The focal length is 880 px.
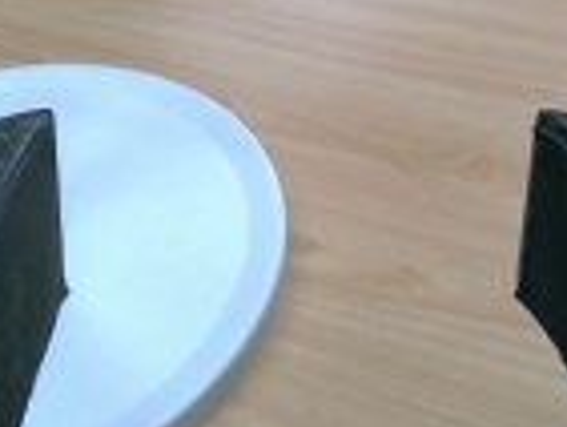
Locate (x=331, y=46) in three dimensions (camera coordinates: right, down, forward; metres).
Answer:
(0.021, -0.075, 0.386)

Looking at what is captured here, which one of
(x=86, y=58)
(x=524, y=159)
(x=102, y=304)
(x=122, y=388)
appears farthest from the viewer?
(x=86, y=58)

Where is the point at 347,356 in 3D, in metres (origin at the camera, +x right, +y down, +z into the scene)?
(0.019, 0.042, 0.262)

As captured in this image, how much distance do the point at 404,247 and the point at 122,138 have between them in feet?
0.37

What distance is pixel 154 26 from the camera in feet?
1.34

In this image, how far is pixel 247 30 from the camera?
40.0cm

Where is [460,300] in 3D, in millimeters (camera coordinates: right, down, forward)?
(54, 26, 275)

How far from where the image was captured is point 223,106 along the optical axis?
0.36 meters

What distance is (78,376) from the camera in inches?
9.79

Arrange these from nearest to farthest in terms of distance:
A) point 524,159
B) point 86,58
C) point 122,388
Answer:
1. point 122,388
2. point 524,159
3. point 86,58

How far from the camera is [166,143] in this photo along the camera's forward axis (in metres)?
0.32

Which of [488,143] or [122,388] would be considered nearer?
[122,388]

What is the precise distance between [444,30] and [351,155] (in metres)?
0.10

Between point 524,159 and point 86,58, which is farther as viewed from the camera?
point 86,58

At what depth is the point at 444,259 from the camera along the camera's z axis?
0.943ft

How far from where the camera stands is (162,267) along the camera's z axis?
0.911ft

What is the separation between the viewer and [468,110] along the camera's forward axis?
13.59 inches

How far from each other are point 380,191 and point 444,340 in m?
0.07

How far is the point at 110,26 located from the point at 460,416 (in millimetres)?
256

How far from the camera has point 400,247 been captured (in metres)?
0.29

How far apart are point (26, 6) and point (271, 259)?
0.767 feet

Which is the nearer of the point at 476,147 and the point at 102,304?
the point at 102,304

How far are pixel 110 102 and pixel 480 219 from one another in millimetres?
148
